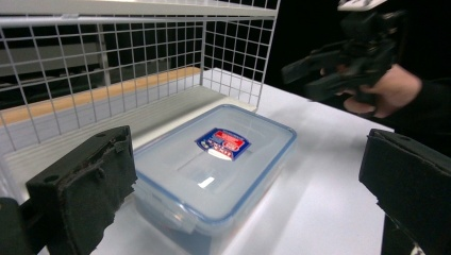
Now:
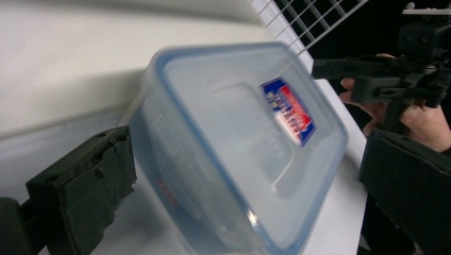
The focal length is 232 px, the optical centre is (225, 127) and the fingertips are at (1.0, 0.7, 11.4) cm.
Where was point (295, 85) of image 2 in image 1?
[228, 126]
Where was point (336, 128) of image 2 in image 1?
[280, 133]
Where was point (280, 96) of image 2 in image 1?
[211, 140]
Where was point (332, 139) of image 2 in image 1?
[274, 143]
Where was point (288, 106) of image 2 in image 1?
[219, 142]
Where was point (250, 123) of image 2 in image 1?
[188, 165]
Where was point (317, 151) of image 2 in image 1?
[255, 157]
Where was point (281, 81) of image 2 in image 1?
[215, 129]
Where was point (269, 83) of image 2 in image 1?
[203, 136]
